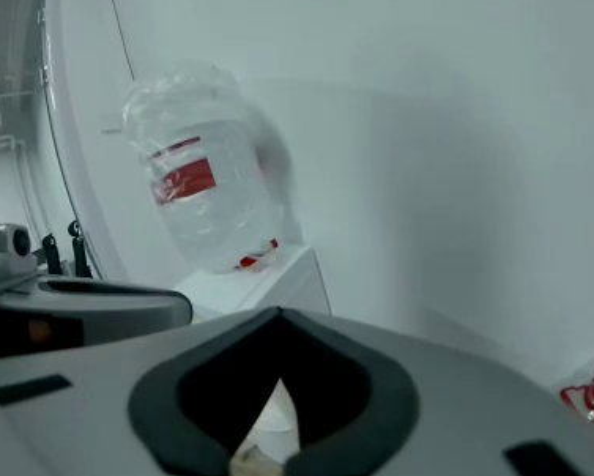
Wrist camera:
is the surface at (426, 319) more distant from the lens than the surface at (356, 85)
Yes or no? Yes.
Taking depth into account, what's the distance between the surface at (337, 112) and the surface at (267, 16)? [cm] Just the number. 28
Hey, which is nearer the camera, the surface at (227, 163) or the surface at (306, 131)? surface at (227, 163)
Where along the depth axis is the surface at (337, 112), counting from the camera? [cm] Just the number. 42
